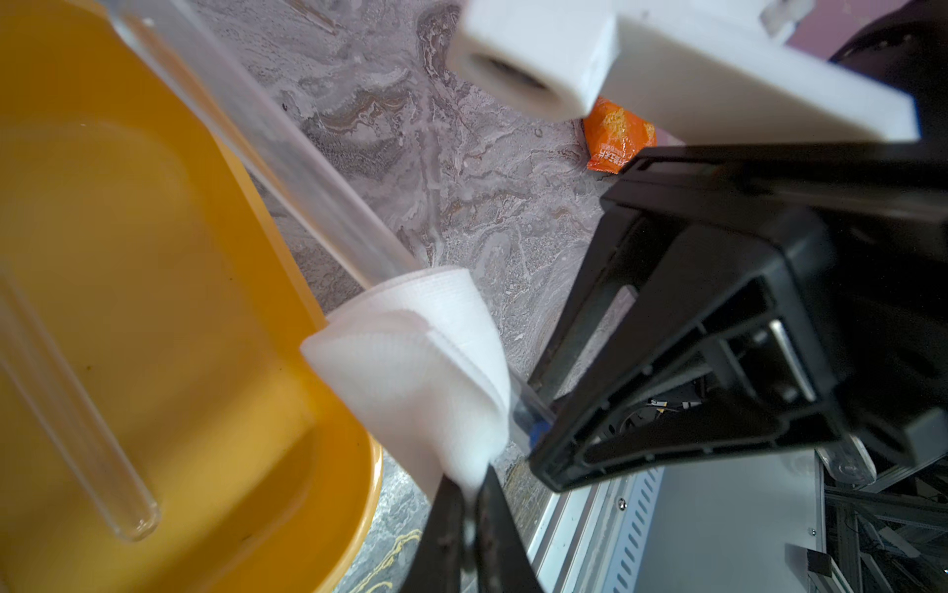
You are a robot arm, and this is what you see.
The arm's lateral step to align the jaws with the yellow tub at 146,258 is 164 millimeters left.
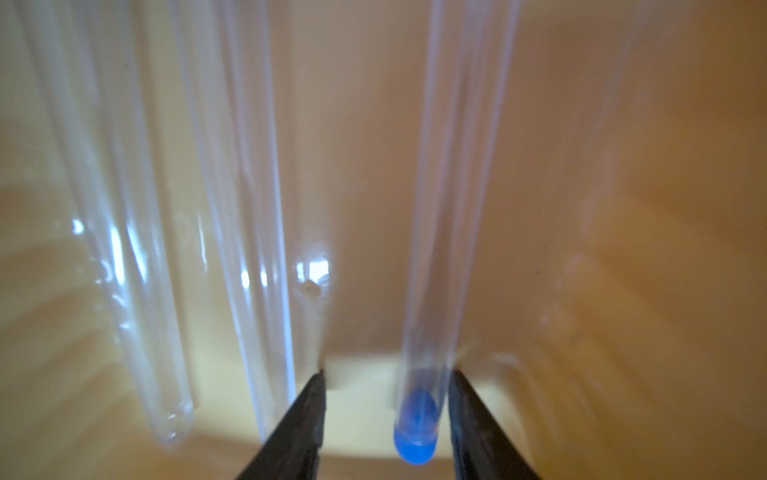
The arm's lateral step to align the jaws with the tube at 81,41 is 68 millimeters left.
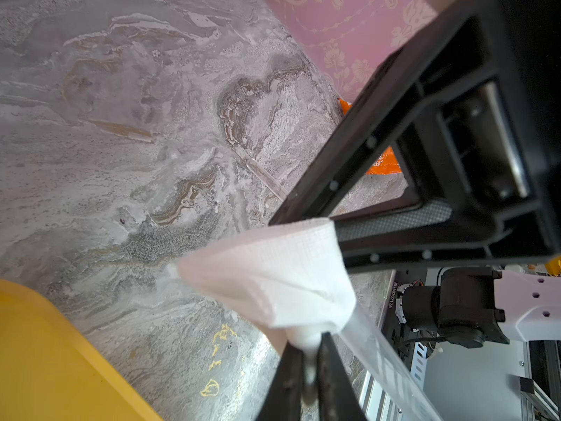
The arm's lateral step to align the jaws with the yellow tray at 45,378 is 186 millimeters left.
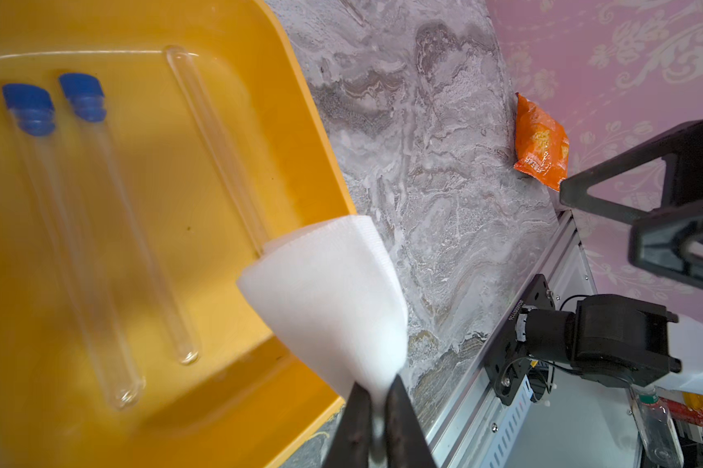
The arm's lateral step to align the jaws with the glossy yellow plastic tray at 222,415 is 95 millimeters left.
